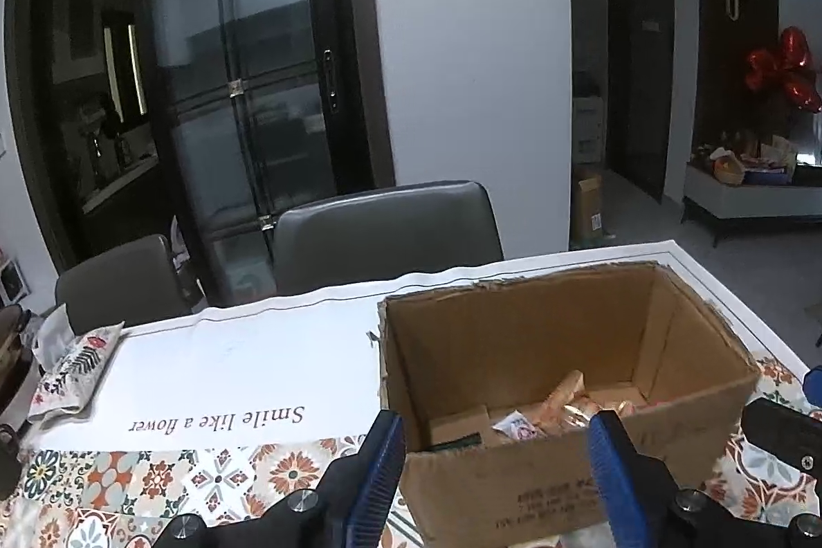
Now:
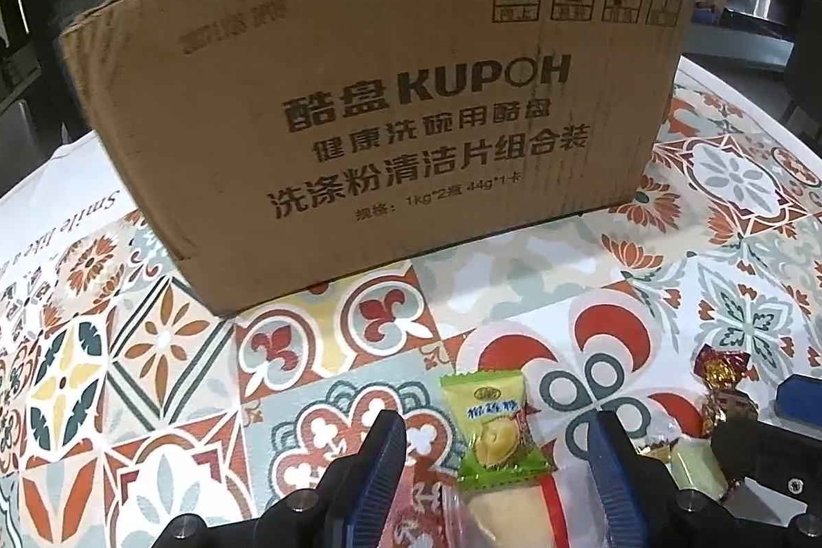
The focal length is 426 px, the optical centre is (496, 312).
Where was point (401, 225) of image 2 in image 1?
[559, 525]
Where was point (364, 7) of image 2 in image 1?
[570, 463]
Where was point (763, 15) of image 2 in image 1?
out of view
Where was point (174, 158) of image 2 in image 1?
[450, 510]
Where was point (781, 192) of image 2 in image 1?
hidden
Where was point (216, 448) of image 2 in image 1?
out of view
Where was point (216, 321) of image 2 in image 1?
out of view
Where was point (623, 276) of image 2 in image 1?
out of view
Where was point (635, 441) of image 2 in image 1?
out of view
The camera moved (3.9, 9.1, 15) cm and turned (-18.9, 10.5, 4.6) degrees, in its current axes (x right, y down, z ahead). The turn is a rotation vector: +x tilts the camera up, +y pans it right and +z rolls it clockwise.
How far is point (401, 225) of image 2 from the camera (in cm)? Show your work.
Match in image 1: (559, 525)
Lens distortion: too large to triangulate
Estimated depth ~ 17.5 cm
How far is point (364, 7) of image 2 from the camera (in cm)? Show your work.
Match in image 1: (570, 463)
Lens distortion: too large to triangulate
Estimated depth ~ 9.5 cm
